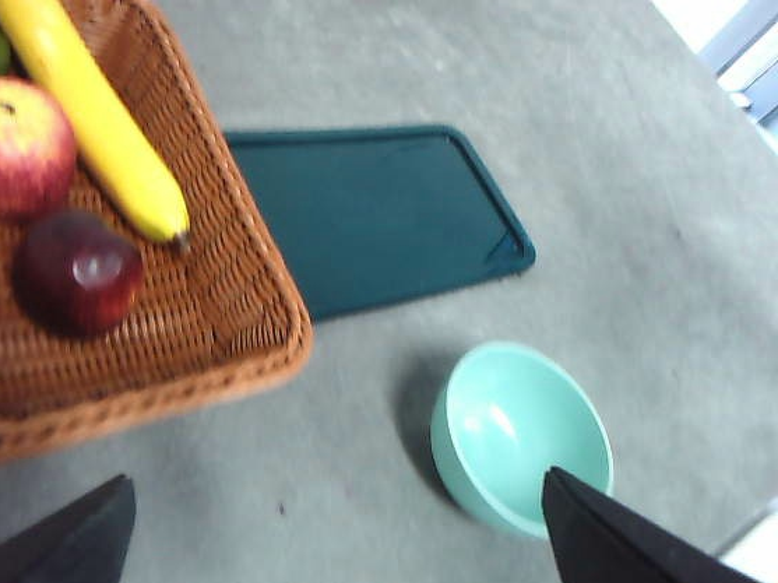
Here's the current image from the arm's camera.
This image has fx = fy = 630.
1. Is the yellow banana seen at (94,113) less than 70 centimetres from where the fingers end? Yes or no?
Yes.
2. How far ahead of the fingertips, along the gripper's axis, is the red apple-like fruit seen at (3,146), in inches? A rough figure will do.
About 9 inches.
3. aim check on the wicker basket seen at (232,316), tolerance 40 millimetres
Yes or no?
No.
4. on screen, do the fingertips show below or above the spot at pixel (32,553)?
Above.
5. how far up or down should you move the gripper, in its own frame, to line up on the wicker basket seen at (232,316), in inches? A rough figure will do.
2 inches down.
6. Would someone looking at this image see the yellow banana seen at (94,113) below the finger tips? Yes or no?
No.
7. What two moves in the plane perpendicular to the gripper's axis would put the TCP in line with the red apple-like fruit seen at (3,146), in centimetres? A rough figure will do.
17 centimetres left; 5 centimetres up.
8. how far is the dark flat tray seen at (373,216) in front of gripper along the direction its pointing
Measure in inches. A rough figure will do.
About 16 inches.
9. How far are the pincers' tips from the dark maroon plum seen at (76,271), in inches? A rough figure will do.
About 9 inches.
